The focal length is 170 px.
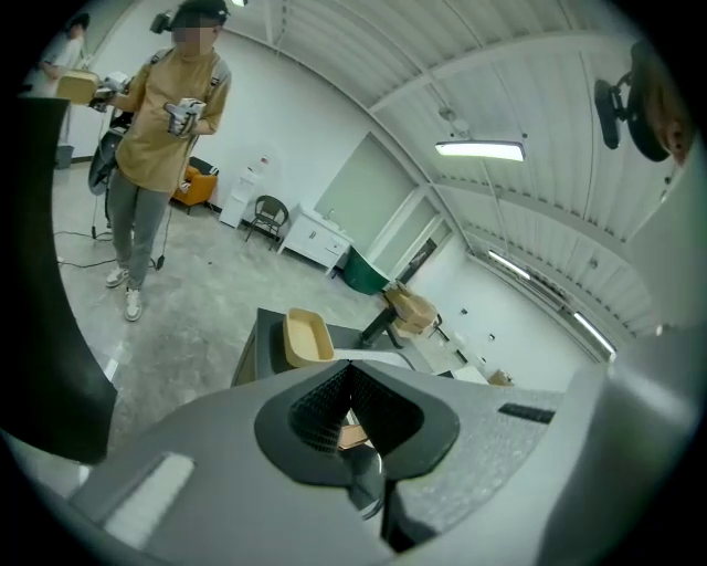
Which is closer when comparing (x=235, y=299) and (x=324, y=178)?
(x=235, y=299)

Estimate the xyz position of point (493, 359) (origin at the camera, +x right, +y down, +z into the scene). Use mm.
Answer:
(3650, 2090, 3221)

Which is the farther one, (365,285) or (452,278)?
(452,278)

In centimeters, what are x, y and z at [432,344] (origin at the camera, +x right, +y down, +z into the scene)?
(189.6, 153.0, 346.7)

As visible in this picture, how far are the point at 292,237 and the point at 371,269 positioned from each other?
5.011 feet

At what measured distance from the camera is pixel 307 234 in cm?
251.4

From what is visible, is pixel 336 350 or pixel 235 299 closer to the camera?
pixel 336 350

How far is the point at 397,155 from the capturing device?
2.697m

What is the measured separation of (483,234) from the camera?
3327mm

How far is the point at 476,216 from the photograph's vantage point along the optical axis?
3080 millimetres

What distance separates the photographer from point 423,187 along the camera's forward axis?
3.187 metres

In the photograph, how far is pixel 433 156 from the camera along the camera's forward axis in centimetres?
242.8

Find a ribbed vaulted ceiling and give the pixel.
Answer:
[330,55]

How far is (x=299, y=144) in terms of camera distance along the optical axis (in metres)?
2.126

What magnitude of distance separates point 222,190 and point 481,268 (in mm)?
6407

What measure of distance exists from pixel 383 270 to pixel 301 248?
7.663 feet

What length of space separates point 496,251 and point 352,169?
3.886m

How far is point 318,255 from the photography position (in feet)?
9.085
